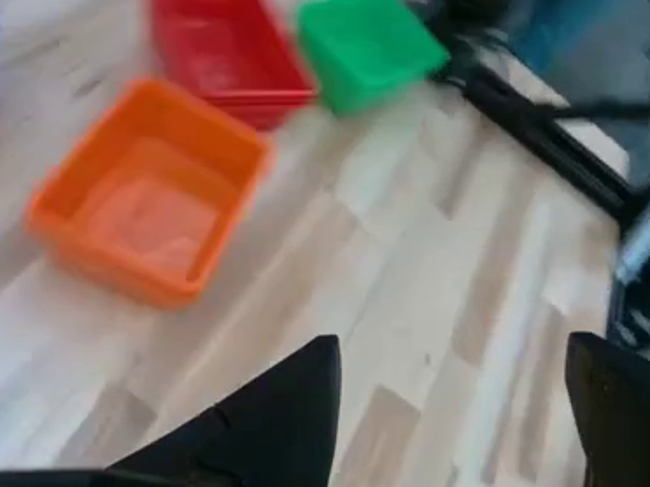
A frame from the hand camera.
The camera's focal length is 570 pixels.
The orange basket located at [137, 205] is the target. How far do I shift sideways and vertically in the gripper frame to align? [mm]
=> You'd move 221 millimetres to the left and 56 millimetres down.
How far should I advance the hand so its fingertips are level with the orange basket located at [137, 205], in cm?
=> Approximately 34.1 centimetres.
